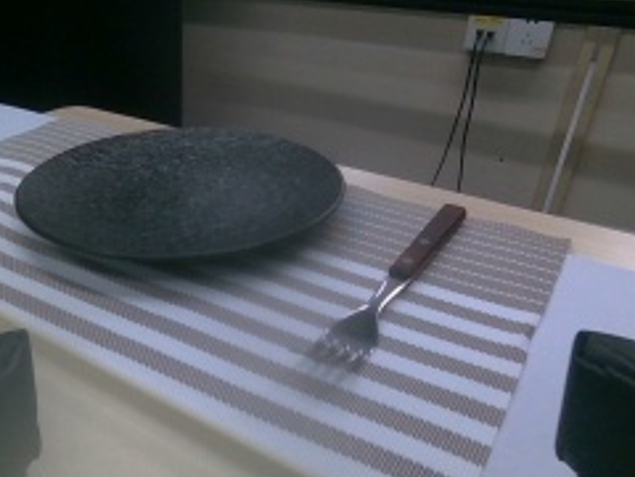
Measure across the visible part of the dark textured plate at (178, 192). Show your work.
True size ≈ 20.0 cm
Opposite edges: (17, 194), (342, 194)
Size in pixels = 342 - 17 = 325 px
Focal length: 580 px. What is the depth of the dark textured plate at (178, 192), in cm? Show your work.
Depth = focal length × true size / size in pixels = 580 × 20.0 / 325 = 35.7 cm
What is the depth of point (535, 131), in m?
1.308
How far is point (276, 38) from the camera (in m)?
1.494
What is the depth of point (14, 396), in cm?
8.1
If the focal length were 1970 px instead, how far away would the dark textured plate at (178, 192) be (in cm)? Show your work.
Depth = focal length × true size / size in pixels = 1970 × 20.0 / 325 = 121.2 cm
